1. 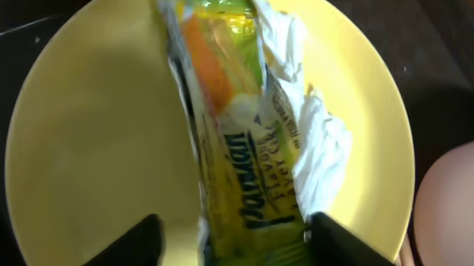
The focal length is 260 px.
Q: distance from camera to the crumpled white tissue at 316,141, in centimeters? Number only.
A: 10.9
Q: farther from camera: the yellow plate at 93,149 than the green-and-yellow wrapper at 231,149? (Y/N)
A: Y.
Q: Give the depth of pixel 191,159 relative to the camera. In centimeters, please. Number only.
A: 13.5
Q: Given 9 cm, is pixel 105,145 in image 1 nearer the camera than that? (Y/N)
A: N.
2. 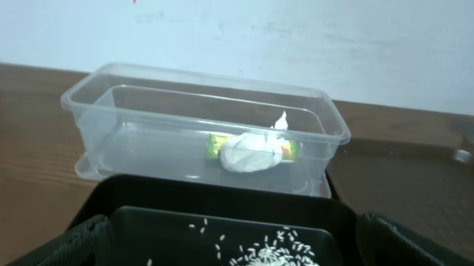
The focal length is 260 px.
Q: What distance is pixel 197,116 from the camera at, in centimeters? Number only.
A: 41.5
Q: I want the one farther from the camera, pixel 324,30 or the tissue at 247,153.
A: pixel 324,30
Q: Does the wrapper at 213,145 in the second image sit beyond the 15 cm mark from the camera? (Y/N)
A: Y.
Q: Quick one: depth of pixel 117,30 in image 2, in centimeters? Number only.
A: 54.5
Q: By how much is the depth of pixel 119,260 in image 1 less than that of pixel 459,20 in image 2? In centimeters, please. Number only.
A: 47.3
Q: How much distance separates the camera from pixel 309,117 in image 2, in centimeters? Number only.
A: 39.7
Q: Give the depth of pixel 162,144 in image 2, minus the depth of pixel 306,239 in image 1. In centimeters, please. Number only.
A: 21.2
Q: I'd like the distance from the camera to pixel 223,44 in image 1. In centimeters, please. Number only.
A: 11.4
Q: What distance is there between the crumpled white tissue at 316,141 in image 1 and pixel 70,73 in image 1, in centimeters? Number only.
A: 11.1
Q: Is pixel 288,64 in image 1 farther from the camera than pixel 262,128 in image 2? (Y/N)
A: N.
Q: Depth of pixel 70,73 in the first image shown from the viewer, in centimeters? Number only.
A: 11.4
